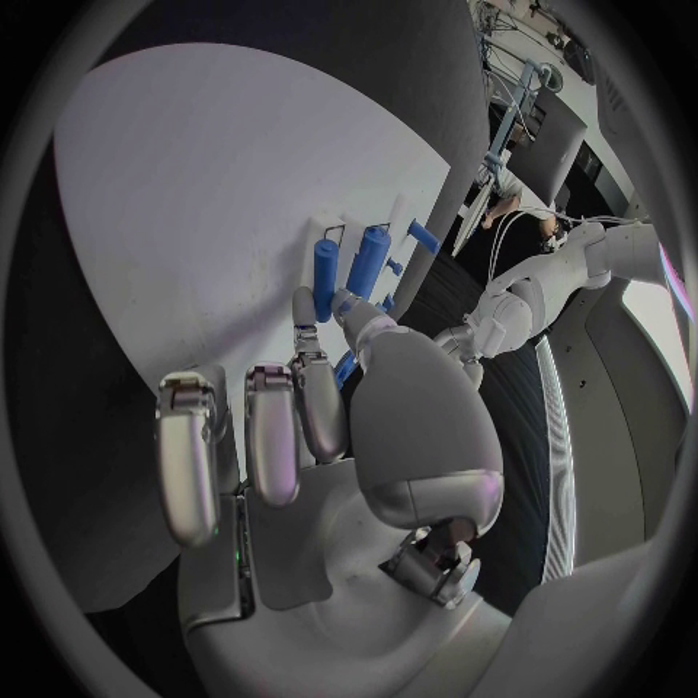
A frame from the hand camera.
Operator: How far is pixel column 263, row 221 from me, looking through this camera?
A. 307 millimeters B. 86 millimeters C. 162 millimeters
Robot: B.
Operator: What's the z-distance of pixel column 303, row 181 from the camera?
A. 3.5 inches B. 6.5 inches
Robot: A.
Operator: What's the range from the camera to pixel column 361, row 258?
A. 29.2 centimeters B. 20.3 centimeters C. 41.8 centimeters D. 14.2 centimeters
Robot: D.
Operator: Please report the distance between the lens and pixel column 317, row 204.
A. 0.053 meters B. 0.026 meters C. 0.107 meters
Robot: C.
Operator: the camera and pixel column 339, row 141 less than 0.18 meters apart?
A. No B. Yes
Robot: B.
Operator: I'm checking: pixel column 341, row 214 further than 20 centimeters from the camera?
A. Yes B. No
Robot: B.
